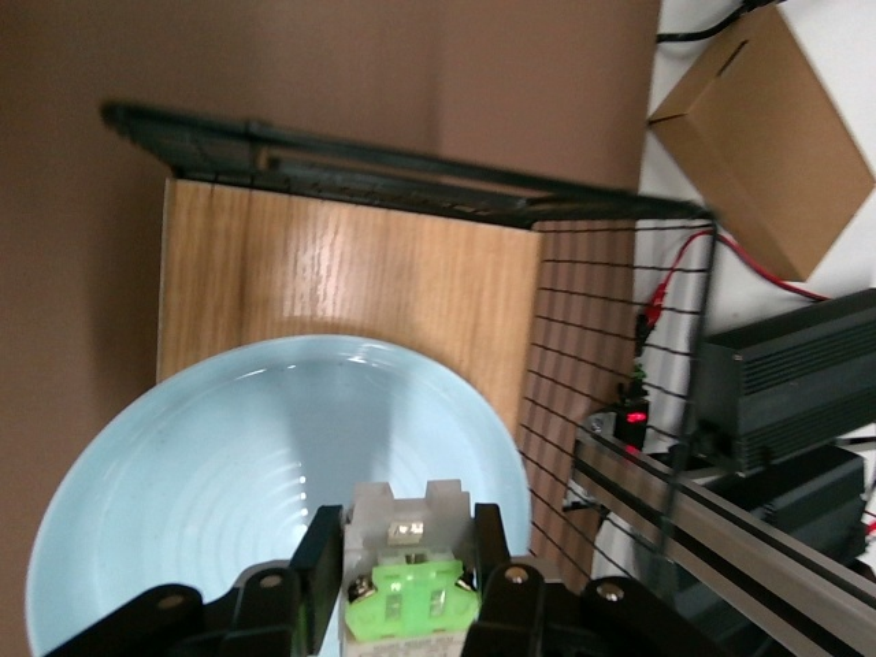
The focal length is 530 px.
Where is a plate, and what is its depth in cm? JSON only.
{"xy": [201, 485], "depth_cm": 19.6}
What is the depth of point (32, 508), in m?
0.33
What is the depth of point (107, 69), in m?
0.30
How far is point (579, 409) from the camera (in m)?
0.45
